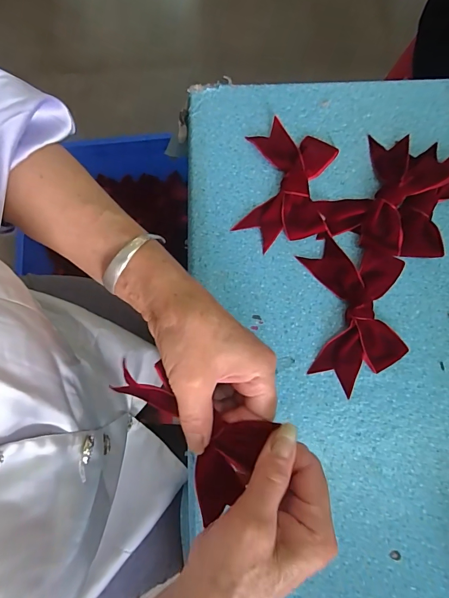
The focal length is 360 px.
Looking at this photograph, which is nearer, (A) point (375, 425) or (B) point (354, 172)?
(A) point (375, 425)

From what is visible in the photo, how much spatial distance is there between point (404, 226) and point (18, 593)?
400 millimetres

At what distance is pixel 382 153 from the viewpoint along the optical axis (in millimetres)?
388

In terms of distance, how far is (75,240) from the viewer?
0.269m

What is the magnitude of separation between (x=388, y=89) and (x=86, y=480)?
490 millimetres

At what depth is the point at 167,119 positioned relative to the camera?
1443 millimetres

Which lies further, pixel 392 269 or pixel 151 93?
pixel 151 93

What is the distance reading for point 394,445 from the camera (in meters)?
0.320

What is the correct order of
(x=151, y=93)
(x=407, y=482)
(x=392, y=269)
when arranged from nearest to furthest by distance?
(x=407, y=482) → (x=392, y=269) → (x=151, y=93)

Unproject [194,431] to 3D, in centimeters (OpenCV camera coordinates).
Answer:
(-2.1, 9.2, 25.0)

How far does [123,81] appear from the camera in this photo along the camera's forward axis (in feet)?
4.516

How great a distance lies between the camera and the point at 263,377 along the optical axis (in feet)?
0.806

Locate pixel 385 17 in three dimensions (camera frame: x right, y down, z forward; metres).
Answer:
(0.682, -1.196, 1.534)

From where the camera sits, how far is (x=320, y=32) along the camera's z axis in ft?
5.477

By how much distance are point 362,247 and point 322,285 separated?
2.27 inches

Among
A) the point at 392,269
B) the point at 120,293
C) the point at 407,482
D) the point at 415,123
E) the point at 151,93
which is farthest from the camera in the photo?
the point at 151,93

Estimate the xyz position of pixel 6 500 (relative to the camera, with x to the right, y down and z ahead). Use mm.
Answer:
(-116, 107, 192)

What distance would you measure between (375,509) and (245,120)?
405 mm

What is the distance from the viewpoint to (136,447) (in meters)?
0.402

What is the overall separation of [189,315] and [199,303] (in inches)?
0.44

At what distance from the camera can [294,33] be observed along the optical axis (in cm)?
171.5

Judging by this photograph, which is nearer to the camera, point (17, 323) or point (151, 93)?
point (17, 323)

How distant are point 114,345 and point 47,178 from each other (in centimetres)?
20.6
